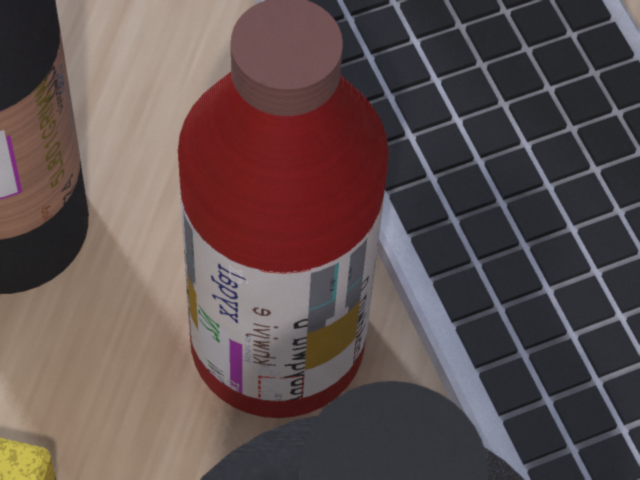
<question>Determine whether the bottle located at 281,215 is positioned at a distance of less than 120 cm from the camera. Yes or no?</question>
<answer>yes</answer>
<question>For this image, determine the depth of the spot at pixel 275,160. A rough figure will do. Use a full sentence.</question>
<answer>The range from the camera to the spot at pixel 275,160 is 51 cm.</answer>
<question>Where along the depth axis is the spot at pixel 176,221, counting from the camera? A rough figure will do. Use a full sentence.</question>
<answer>Seen from the camera, the spot at pixel 176,221 lies at a depth of 67 cm.</answer>
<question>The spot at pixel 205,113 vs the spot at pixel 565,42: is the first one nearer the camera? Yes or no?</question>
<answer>yes</answer>
